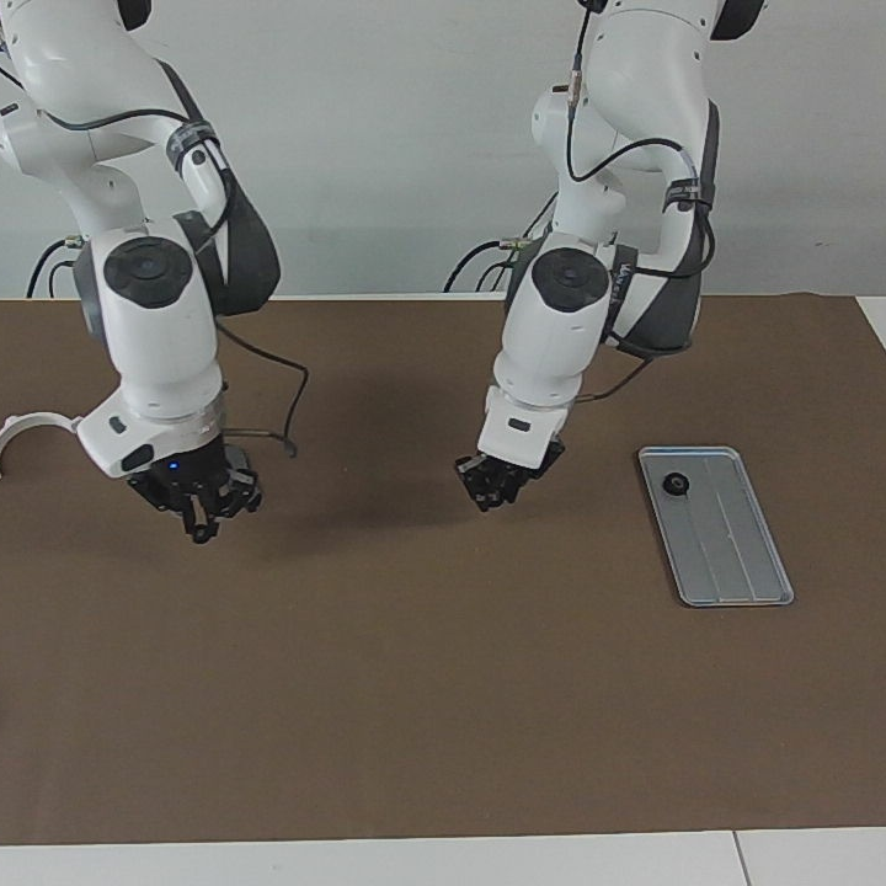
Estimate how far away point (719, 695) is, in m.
0.88
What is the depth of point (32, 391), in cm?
59.0
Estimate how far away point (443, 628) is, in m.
0.92
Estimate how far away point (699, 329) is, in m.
1.21
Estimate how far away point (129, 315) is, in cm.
64.6
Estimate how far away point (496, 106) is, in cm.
165.6
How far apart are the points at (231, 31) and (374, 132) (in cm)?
36.7
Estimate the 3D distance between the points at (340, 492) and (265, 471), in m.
0.11
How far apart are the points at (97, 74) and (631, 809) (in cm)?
110.3
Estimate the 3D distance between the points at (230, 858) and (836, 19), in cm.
185.4
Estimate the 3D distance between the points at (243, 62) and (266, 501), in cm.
101.9
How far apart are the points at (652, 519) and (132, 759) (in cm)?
70.6
